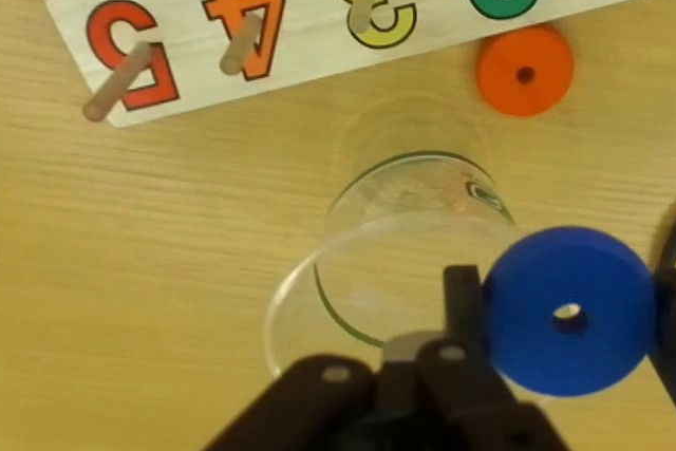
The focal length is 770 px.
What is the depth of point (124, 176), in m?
0.323
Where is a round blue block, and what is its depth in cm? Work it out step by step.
Location: (568, 292)
Endpoints: (565, 227), (575, 396)
Span in pixels = √((575 - 565)² + (396 - 227)²) = 169 px
Physical span ≈ 3.6 cm
Depth = focal length · physical span / span in pixels = 770 · 3.6 / 169 = 16.4 cm
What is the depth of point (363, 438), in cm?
11.4
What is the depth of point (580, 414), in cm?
40.7
